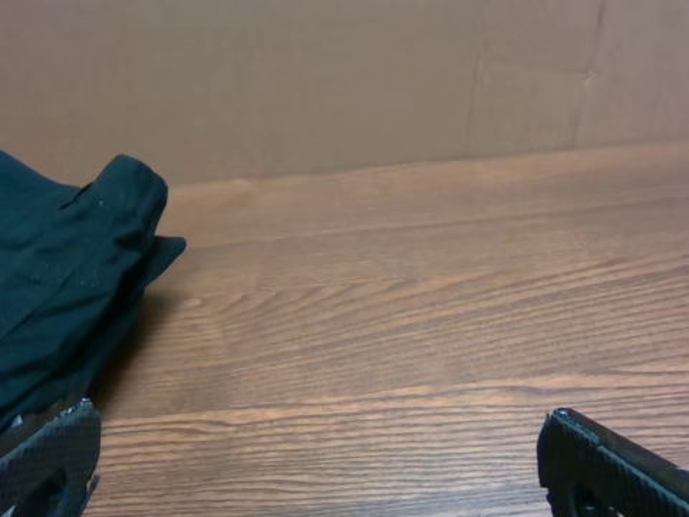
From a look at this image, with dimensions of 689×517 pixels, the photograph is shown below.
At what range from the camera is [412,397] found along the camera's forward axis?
0.304 meters

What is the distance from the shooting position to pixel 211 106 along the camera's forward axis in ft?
1.824

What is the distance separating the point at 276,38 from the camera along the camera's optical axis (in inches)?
20.63

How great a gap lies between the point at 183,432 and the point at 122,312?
8.6 centimetres

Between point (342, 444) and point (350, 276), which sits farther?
point (350, 276)

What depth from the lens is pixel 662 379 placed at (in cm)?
30.8

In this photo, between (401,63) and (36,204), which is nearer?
(36,204)

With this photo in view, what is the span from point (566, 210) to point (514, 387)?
263 mm

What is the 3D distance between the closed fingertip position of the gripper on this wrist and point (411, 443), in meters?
0.200

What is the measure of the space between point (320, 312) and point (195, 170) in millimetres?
320

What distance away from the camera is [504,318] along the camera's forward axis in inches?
14.29

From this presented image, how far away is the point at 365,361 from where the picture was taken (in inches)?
13.06

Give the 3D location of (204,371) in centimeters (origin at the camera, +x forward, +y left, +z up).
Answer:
(32.9, 10.0, -8.1)

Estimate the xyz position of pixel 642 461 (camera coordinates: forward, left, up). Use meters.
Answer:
(0.071, -0.044, -0.030)

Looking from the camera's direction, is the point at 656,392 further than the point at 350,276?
No

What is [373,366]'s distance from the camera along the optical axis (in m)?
0.326

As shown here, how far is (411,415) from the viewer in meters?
0.292

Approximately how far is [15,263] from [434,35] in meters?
0.485

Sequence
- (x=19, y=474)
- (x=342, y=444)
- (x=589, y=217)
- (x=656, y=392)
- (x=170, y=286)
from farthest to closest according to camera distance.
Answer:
(x=589, y=217)
(x=170, y=286)
(x=656, y=392)
(x=342, y=444)
(x=19, y=474)

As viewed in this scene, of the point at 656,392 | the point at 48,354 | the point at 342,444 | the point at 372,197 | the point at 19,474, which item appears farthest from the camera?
the point at 372,197

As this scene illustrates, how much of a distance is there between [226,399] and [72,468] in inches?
9.10

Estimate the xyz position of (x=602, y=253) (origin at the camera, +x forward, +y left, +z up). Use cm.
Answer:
(43.0, -23.2, 0.4)

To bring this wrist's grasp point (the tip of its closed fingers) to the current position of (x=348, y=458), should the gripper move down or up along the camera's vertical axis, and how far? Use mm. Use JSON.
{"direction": "down", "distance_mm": 82}

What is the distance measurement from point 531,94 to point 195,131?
423 millimetres

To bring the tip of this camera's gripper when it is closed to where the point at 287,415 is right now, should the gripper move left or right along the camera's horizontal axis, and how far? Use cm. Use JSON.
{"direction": "left", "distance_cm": 3.1}

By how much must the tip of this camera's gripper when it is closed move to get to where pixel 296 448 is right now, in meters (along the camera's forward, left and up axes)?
(0.180, 0.023, -0.079)

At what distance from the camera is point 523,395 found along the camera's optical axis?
302 millimetres
